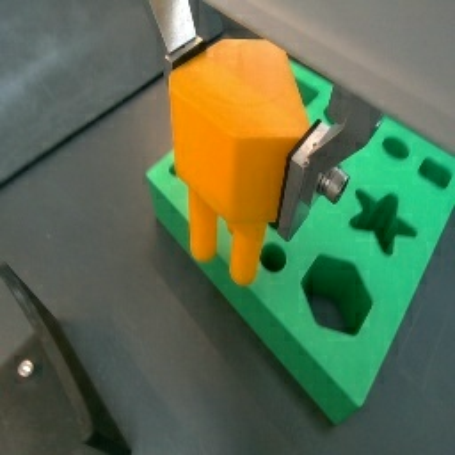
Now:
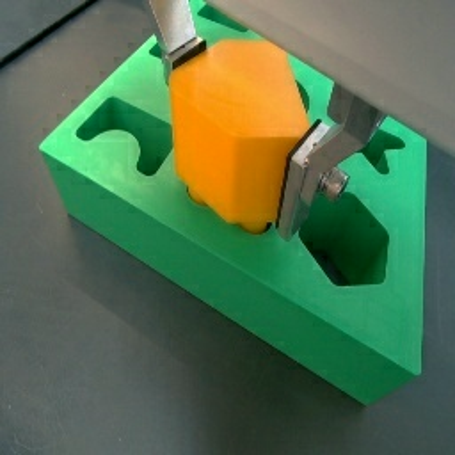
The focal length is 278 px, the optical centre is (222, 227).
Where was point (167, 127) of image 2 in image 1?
hidden
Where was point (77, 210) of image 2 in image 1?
[161, 217]
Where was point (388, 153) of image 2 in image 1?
[397, 239]
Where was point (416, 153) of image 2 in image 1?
[425, 245]
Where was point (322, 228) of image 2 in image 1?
[331, 282]
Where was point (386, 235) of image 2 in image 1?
[371, 303]
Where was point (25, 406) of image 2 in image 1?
[115, 330]
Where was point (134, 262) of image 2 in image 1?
[191, 263]
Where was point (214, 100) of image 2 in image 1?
moved
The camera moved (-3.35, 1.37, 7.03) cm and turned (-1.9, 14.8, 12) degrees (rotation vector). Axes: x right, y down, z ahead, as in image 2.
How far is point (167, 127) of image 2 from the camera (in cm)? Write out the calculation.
Match in image 1: hidden, so can't triangulate
Depth: about 19.1 cm
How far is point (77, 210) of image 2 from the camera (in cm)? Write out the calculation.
Match in image 1: (161, 217)
Lens distortion: small
Without the rotation = (161, 217) rotated by (1.9, -14.8, -12) degrees = (78, 229)
Parallax in y = 229 - 210 = 19 px
Pixels from centre = 229 - 227 = 2 px
Depth = (focal length * move down - pixels from centre * move ahead) / parallax = (278 * 1.37 - 2 * 7.03) / 19 = (380.86 - 14.06) / 19 = 366.8 / 19 = 19.3 cm
